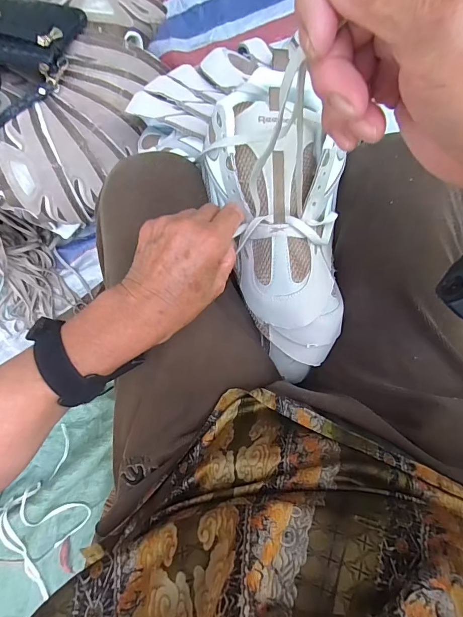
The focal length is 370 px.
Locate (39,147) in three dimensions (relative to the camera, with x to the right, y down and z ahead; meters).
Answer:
(-0.257, -0.216, 0.499)

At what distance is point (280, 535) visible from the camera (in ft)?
0.743

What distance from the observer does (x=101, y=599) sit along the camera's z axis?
216mm

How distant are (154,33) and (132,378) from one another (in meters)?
0.600

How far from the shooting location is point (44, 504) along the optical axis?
0.688 metres

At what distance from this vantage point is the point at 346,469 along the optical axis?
283 mm

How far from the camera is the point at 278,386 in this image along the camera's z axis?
362 millimetres

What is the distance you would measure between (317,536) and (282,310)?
0.175 meters

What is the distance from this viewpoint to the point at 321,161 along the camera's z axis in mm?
335

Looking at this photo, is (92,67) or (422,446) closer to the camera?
(422,446)

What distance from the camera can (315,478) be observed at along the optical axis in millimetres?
276

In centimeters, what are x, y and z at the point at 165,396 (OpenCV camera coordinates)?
(-6.3, 8.3, 35.2)

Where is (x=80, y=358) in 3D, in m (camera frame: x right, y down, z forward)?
(-0.108, 0.036, 0.267)

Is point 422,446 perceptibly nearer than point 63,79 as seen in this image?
Yes

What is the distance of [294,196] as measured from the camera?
0.340 metres

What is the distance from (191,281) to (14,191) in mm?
384

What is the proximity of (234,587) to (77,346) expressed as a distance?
180mm

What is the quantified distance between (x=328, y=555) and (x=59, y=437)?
696 mm

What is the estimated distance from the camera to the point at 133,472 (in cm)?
36.7

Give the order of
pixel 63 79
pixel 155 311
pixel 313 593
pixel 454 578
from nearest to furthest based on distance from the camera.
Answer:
pixel 454 578, pixel 313 593, pixel 155 311, pixel 63 79

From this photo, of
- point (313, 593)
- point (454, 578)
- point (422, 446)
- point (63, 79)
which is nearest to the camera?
point (454, 578)

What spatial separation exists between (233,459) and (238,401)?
65 millimetres

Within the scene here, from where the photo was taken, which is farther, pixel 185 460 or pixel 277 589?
pixel 185 460
